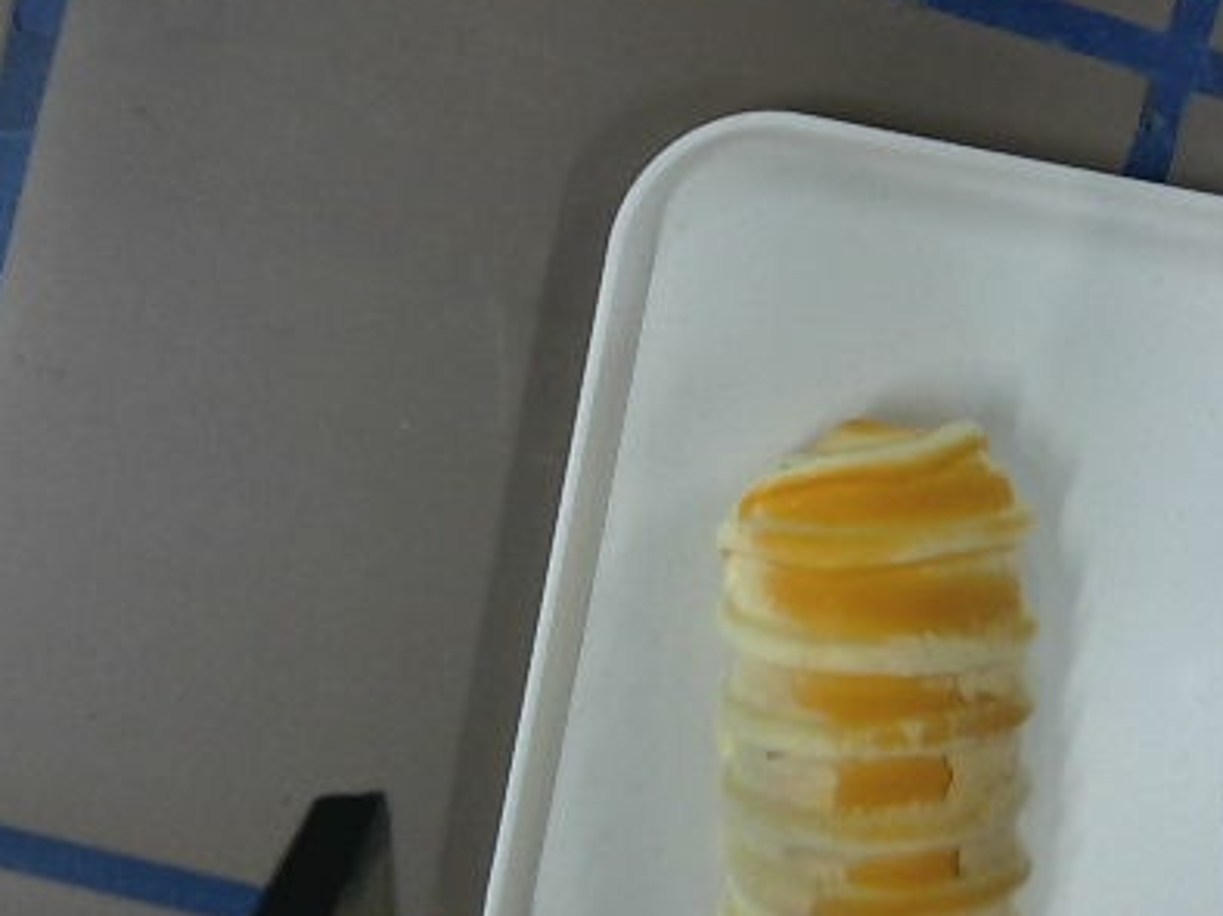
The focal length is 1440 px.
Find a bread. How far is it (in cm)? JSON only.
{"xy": [873, 616], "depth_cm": 28.3}
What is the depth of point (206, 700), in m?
0.32
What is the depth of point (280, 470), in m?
0.32
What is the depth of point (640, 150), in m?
0.31
